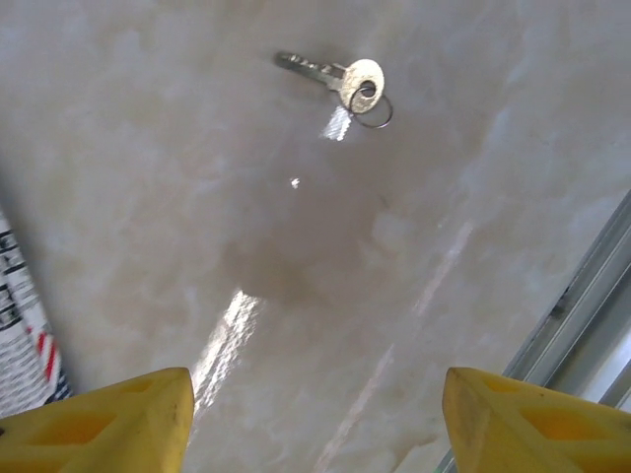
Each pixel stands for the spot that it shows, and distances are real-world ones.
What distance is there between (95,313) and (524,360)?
0.19 metres

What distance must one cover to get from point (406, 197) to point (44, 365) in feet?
0.53

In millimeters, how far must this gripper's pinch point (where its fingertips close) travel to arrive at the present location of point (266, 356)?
82

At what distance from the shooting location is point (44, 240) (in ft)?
0.54

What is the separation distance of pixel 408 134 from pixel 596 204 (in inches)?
3.24

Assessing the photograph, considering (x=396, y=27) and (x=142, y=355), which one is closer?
(x=396, y=27)

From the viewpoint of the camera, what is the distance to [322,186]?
157mm

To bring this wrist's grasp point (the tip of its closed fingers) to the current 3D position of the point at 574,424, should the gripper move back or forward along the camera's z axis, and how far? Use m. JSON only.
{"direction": "back", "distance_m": 0.023}

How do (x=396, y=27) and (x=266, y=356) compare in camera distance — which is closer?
(x=396, y=27)

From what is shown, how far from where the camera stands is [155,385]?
0.08 metres

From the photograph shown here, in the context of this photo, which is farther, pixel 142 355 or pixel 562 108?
pixel 142 355

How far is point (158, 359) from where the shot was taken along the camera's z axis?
172mm

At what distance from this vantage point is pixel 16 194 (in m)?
0.16

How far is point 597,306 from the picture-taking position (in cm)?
16.7

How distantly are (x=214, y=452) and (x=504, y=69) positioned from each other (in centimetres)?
20.7

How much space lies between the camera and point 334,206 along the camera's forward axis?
158 millimetres

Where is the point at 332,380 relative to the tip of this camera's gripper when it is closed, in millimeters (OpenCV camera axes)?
(7, 27, 79)

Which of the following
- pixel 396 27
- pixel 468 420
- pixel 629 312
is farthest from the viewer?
pixel 629 312

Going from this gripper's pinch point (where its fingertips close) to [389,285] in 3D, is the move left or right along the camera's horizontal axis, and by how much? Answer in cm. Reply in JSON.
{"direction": "right", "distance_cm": 3.1}

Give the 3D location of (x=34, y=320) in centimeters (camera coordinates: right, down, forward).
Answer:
(-11.4, 3.3, 15.6)

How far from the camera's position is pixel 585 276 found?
16.4 centimetres

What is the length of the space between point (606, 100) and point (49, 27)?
0.22 metres

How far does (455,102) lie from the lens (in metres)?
0.15

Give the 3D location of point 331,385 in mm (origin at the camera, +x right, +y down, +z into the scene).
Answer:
(7, 65, 173)

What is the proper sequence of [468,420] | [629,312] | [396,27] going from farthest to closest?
[629,312] > [396,27] > [468,420]

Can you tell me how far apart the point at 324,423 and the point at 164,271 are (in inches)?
3.90

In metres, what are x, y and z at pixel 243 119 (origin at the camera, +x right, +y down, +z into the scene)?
(-0.029, -0.048, 0.153)
